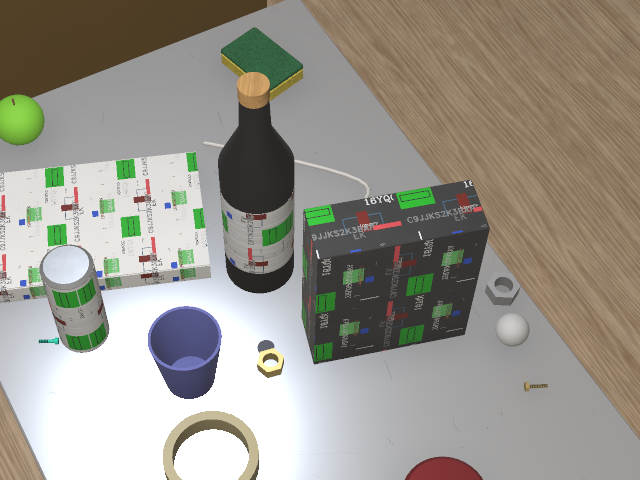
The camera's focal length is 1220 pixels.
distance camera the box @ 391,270 1.17 m.
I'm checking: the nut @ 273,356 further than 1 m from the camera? Yes.
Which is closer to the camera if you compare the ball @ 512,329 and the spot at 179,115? The ball @ 512,329.
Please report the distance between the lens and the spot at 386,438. 1.24 m.
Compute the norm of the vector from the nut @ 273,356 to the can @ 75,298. 0.22 m.
